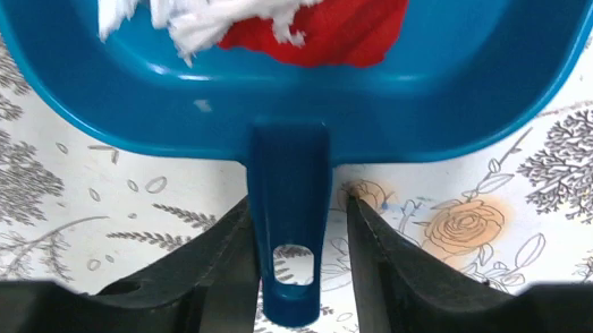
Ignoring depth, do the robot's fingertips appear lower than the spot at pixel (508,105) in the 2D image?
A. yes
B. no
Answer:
A. yes
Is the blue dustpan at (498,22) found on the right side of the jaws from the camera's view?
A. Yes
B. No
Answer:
A. Yes
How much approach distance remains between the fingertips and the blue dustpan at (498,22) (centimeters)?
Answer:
1.1 cm
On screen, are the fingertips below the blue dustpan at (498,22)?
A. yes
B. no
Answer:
A. yes
